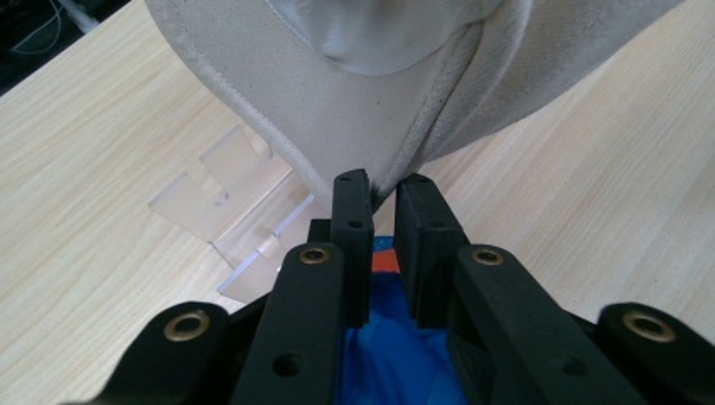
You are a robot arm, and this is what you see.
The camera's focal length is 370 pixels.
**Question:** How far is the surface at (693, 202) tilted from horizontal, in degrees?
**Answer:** Around 0 deg.

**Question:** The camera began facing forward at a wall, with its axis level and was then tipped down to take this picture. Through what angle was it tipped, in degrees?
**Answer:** Around 65 deg.

